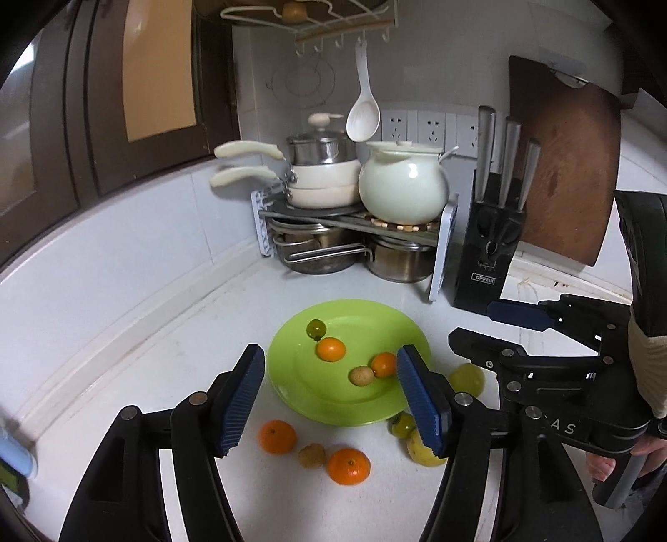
Between the surface at <122, 299> and the pale teapot at pixel <403, 188>, the distance is 0.500 m.
Between the white ladle at pixel <364, 113> and the black knife block at pixel <492, 250>, the one closer to the camera is the black knife block.
The difference in camera distance, the lime-green plate at pixel <325, 400> minus the tan longan at pixel <312, 455>, is 0.069 m.
The 3D distance between the black knife block at pixel <492, 250> and the small tan fruit at pixel <361, 375> comes to 0.271 m.
Ranking the rack at pixel <354, 221> and the small tan fruit at pixel <361, 375> by depth, the farther comes out as the rack.
